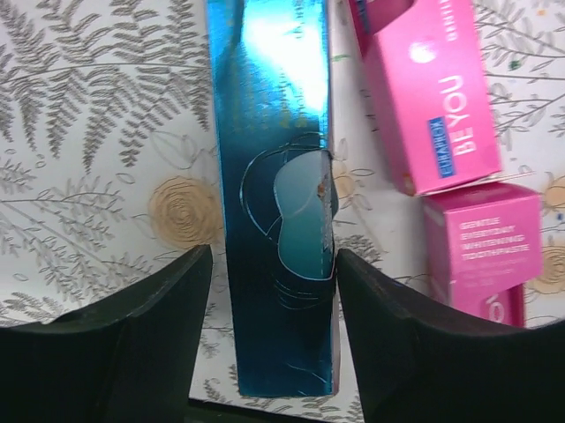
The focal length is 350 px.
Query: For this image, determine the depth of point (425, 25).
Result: 0.117 meters
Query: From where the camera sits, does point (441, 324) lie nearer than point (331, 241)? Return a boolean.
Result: True
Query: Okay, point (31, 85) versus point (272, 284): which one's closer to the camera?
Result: Point (272, 284)
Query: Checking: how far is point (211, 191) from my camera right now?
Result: 0.175 meters
